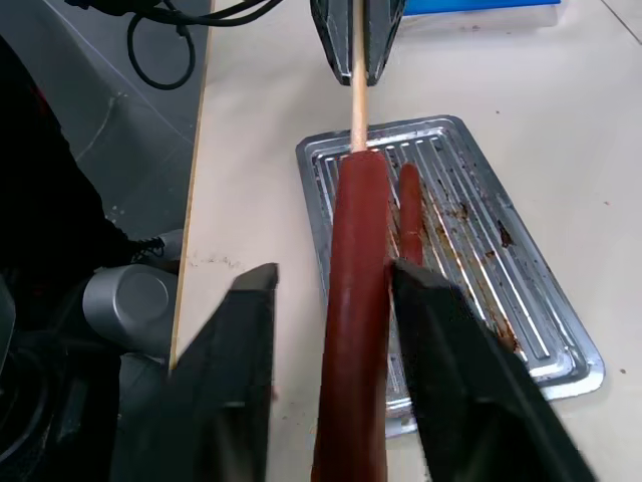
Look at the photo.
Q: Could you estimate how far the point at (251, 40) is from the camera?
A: 41.0 cm
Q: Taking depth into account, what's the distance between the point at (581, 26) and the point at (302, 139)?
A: 28.4 cm
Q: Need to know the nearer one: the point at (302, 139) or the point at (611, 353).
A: the point at (611, 353)
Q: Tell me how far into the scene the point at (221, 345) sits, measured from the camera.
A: 6.9 cm
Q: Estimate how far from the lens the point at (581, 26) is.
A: 36.3 cm
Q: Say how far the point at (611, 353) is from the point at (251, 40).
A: 40.1 cm
